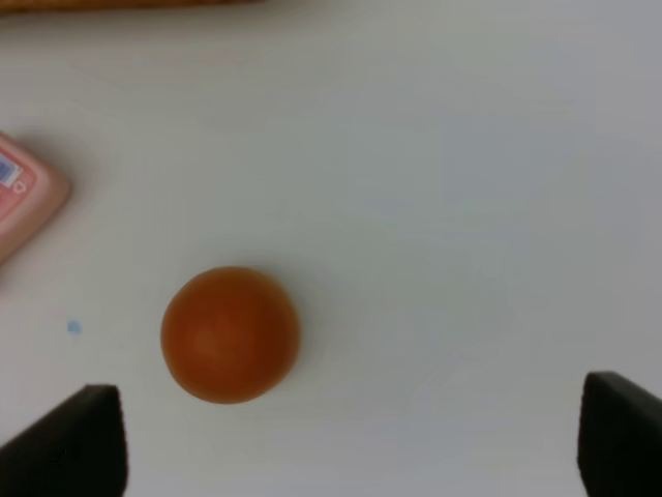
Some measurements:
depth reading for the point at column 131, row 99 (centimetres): 36.2
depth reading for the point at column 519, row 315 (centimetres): 33.6
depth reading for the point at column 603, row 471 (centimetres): 10.9
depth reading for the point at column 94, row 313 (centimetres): 34.1
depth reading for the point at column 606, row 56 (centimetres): 36.2
